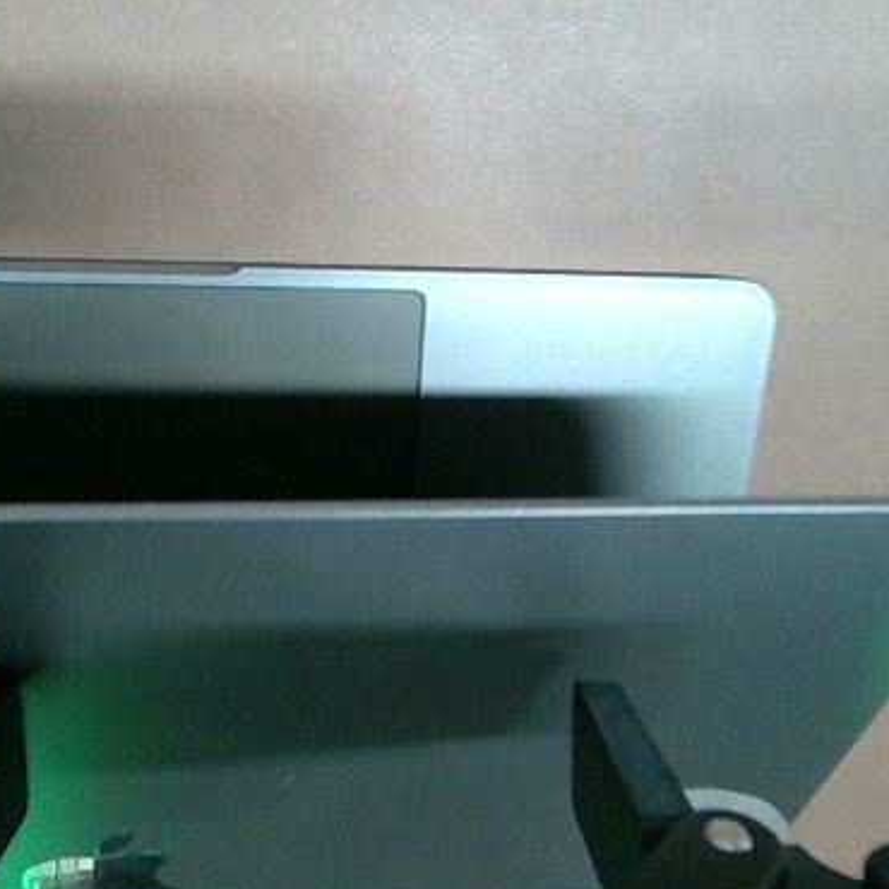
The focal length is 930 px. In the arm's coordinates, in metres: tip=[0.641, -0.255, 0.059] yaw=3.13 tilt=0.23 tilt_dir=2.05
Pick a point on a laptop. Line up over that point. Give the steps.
Laptop: pixel (308, 695)
Where the gripper would land: (302, 703)
Gap right in the image ≈ 0.001 m
Gap up in the image ≈ 0.008 m
Image right, in the arm's axes = (cos(yaw), sin(yaw)) = (cos(3.13), sin(3.13)) = (-1.000, 0.012)
Image up, in the arm's axes = (-sin(yaw), cos(yaw)) = (-0.012, -1.000)
Move = gap right × image right + gap up × image up = 0.001 × (-1.000, 0.012) + 0.008 × (-0.012, -1.000) = (-0.001, -0.008) m
Target = tip + move = (0.641, -0.255) + (-0.001, -0.008) = (0.640, -0.263) m
Length of the move = √((-0.001)² + (-0.008)²) = 0.008 m
Already lined up (within 0.02 m)? 0.008 < 0.02, so yes
